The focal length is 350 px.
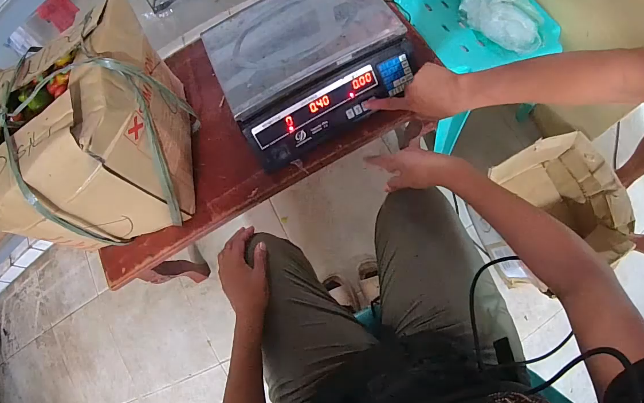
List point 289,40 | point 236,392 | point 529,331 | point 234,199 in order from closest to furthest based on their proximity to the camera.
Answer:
point 236,392
point 289,40
point 234,199
point 529,331

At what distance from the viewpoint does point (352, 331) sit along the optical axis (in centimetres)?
53.8

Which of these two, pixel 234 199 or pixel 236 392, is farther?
pixel 234 199

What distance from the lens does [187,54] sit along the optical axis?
0.76 metres

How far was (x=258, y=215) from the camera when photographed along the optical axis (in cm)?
110.2

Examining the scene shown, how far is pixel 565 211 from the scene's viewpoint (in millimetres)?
920

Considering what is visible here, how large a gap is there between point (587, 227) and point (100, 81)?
122.2cm

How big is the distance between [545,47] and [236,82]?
68.8 centimetres

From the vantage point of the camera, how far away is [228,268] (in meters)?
0.53

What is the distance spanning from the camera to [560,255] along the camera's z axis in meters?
0.31

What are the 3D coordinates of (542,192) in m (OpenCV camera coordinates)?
(0.688, -0.021, 0.952)

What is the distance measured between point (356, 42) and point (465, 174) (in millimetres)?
320

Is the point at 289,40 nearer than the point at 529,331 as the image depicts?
Yes

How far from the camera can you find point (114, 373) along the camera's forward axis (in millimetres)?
1028

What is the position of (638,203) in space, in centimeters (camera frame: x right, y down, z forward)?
(116.9, 3.3, 92.3)

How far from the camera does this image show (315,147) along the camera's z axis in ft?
2.09

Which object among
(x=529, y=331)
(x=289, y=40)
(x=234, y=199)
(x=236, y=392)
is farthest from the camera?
(x=529, y=331)

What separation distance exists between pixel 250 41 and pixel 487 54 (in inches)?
20.66

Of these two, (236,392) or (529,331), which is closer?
(236,392)

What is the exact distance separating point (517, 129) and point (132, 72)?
3.664ft

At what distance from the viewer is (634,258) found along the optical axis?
89.7 cm

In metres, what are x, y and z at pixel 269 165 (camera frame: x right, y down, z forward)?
(-0.096, -0.064, 0.634)

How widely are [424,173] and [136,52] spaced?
0.45 metres
